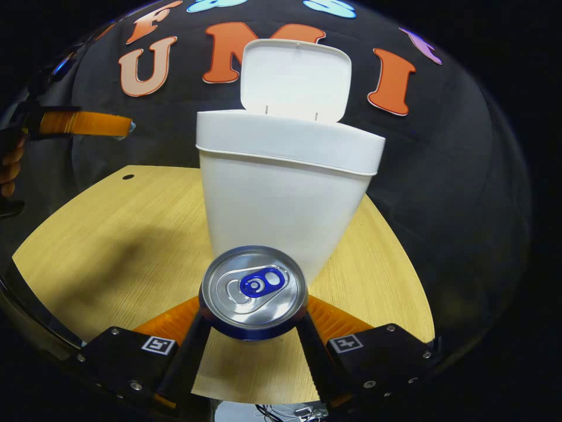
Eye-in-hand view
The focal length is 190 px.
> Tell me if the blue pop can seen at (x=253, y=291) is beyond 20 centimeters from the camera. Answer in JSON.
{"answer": false}
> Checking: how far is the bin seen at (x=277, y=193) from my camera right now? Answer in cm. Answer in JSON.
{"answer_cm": 16}
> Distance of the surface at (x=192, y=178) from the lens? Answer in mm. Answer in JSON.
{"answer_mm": 536}
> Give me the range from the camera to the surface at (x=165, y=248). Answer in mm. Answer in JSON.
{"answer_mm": 279}
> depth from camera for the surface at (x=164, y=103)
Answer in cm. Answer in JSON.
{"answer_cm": 44}
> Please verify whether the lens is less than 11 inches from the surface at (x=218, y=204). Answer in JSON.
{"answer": true}
